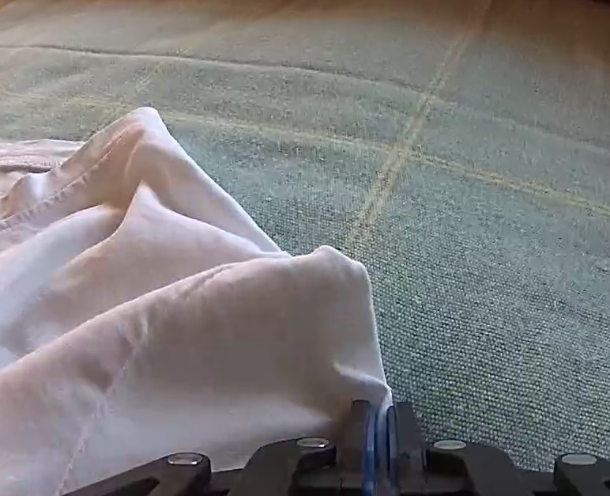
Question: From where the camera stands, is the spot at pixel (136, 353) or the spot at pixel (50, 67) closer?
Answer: spot at pixel (136, 353)

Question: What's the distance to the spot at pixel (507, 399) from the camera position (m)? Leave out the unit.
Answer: 0.160

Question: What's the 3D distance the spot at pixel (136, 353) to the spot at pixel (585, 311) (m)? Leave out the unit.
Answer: 0.141

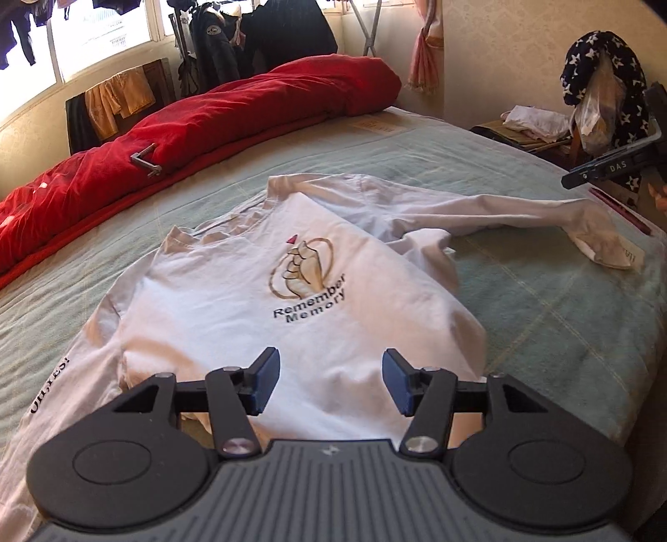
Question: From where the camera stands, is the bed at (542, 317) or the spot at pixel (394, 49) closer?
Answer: bed at (542, 317)

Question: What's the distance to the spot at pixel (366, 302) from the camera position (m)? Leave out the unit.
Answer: 0.244

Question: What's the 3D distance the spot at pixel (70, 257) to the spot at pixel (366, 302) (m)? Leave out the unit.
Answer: 0.599

